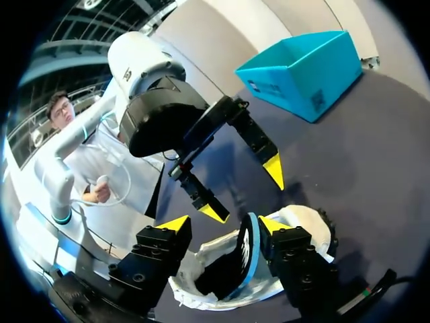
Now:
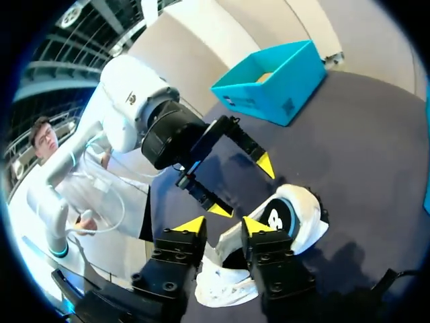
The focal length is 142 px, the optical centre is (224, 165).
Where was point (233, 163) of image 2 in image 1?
[247, 155]
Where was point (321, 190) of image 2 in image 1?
[338, 214]
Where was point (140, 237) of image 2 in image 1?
[146, 213]
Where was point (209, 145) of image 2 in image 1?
[205, 135]
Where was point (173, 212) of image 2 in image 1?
[178, 196]
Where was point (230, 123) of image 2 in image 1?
[233, 107]
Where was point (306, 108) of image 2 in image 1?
[337, 105]
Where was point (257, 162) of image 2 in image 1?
[264, 165]
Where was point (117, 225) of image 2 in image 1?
[121, 200]
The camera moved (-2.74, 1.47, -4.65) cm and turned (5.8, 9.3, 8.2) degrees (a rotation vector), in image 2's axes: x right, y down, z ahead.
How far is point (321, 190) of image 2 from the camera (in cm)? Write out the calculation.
In image 1: (338, 214)
Lens distortion: too large to triangulate
Depth ≈ 21.2 cm
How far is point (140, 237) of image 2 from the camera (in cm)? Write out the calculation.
In image 1: (146, 213)
Lens distortion: too large to triangulate
Depth ≈ 65.3 cm
